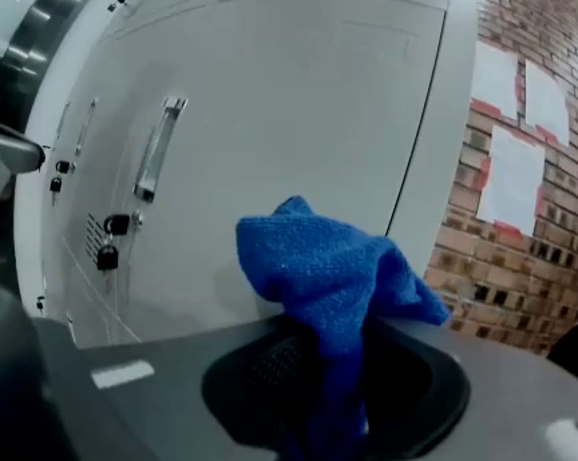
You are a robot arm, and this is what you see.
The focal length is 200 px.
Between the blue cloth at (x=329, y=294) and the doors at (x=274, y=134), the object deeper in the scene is the doors.
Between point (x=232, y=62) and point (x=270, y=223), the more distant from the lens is point (x=232, y=62).
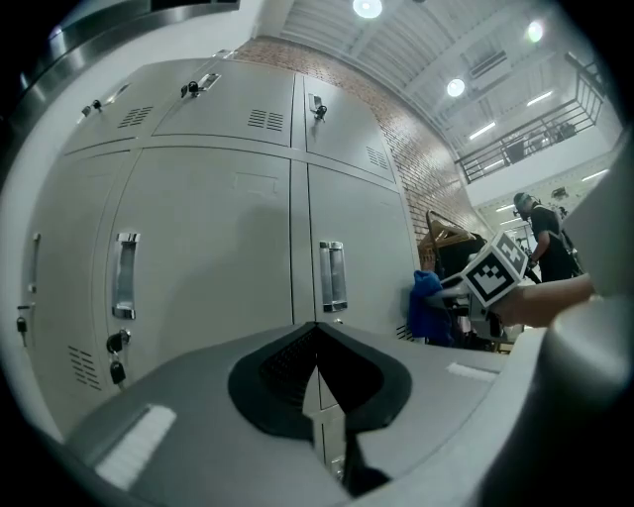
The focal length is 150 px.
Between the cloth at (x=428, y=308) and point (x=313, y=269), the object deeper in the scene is the cloth at (x=428, y=308).
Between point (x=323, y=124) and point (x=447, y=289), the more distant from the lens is point (x=323, y=124).
